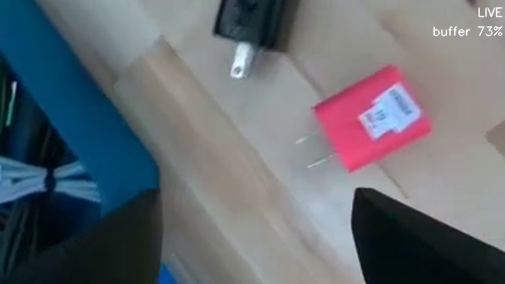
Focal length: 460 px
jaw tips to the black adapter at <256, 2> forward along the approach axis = 11.4 cm
